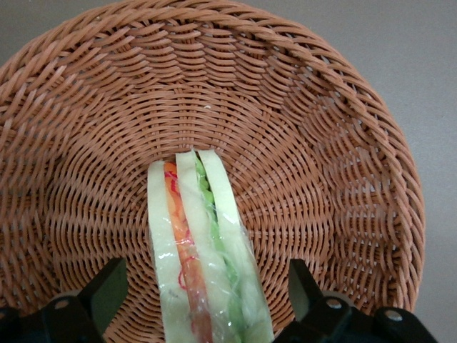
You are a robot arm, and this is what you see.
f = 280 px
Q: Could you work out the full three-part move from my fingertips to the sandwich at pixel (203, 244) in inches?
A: left 0.1in, up 0.7in, back 0.5in
